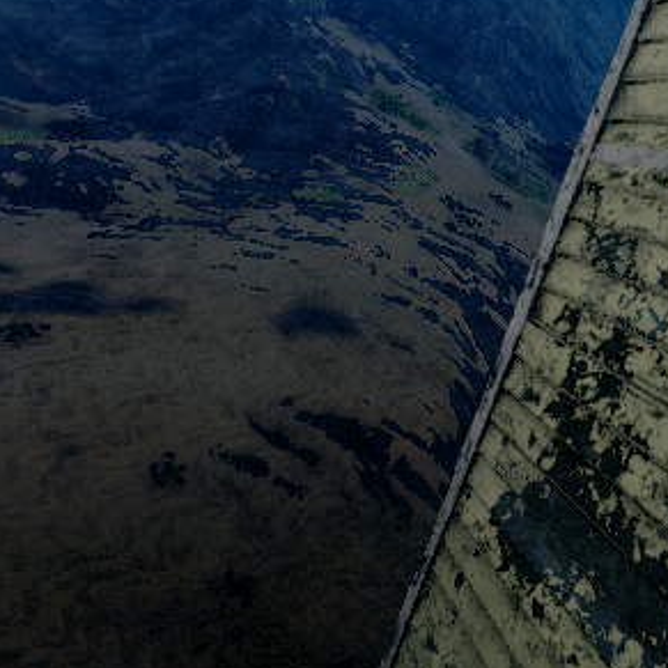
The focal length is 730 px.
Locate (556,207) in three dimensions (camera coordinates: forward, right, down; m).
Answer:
(4.24, 1.33, -0.75)

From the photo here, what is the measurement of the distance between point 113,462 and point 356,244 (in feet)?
30.2

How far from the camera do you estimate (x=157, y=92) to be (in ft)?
85.7

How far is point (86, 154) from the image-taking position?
20.7 metres

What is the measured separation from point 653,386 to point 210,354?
9274 millimetres

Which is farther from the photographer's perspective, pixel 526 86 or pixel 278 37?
pixel 526 86

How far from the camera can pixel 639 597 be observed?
109 inches

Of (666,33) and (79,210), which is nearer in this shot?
(666,33)

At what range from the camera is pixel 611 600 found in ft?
9.57

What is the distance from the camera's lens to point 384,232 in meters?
17.8

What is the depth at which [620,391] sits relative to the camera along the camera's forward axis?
127 inches

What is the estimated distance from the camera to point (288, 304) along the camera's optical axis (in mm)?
13986

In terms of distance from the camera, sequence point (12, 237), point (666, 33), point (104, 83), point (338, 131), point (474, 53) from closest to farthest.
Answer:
point (666, 33) < point (12, 237) < point (338, 131) < point (104, 83) < point (474, 53)

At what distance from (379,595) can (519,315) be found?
17.2 ft

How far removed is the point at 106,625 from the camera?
690cm

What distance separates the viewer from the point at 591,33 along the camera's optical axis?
43.6m

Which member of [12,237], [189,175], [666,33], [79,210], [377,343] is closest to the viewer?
[666,33]

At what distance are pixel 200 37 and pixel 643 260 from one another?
27758 mm

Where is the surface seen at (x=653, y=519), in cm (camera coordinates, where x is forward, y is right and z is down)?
(283, 134, 78)

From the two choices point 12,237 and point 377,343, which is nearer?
point 377,343

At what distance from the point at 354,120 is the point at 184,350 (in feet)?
48.3

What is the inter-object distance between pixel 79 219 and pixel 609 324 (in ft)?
53.7

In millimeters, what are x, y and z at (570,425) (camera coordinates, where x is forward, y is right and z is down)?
(3564, 1213, 467)
